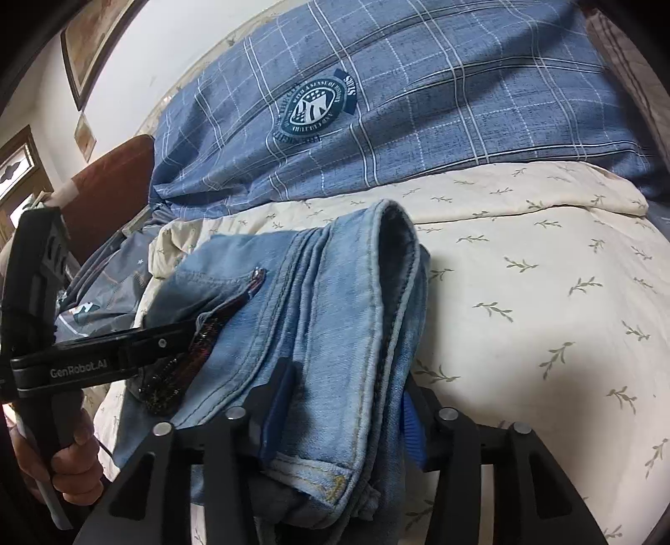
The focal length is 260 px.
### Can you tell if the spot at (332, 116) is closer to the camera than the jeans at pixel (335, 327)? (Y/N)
N

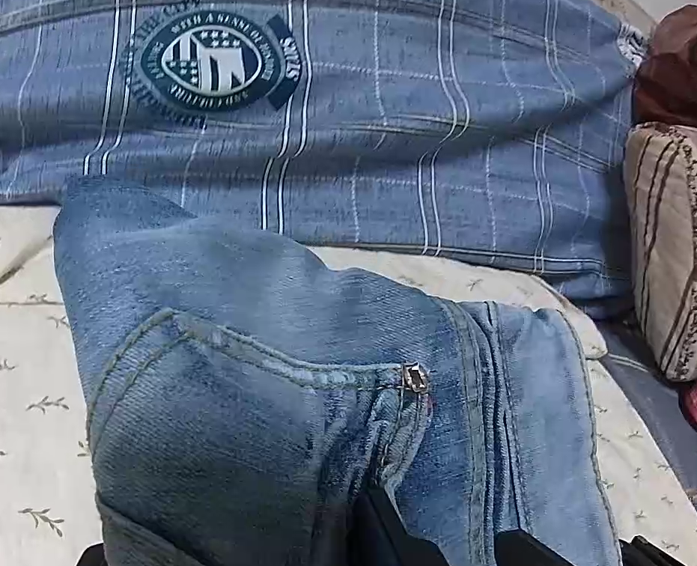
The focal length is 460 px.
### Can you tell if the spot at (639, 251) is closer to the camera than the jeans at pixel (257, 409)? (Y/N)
N

